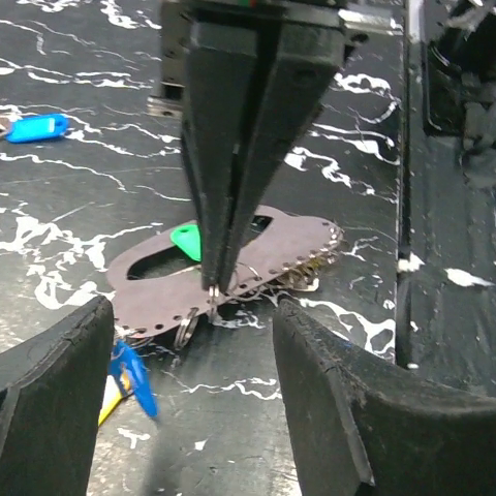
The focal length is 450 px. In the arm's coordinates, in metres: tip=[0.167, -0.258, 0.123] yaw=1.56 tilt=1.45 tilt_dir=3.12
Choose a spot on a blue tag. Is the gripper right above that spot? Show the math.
Blue tag: pixel (37, 128)
Spot straight below the gripper: (184, 396)
Offset right in the image ≈ -0.114 m
Offset up in the image ≈ 0.196 m
Image right, in the arm's axes = (cos(yaw), sin(yaw)) = (cos(1.56), sin(1.56)) = (0.011, 1.000)
Image up, in the arm's axes = (-sin(yaw), cos(yaw)) = (-1.000, 0.011)
Move = offset right · image right + offset up · image up = -0.114 · (0.011, 1.000) + 0.196 · (-1.000, 0.011) = (-0.197, -0.112) m
New position = tip + move = (0.167, -0.258) + (-0.197, -0.112) = (-0.030, -0.370) m
Distance to move = √((-0.197)² + (-0.112)²) = 0.227 m
Lined up (within 0.02 m)? 0.227 ≥ 0.02, so no
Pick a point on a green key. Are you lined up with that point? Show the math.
Green key: pixel (186, 235)
Spot straight below the gripper: (184, 396)
Offset right in the image ≈ -0.001 m
Offset up in the image ≈ 0.098 m
Image right, in the arm's axes = (cos(yaw), sin(yaw)) = (cos(1.56), sin(1.56)) = (0.011, 1.000)
Image up, in the arm's axes = (-sin(yaw), cos(yaw)) = (-1.000, 0.011)
Move = offset right · image right + offset up · image up = -0.001 · (0.011, 1.000) + 0.098 · (-1.000, 0.011) = (-0.098, 0.000) m
New position = tip + move = (0.167, -0.258) + (-0.098, 0.000) = (0.069, -0.258) m
Distance to move = √((-0.098)² + 0.000²) = 0.098 m
Lined up (within 0.02 m)? 0.098 ≥ 0.02, so no
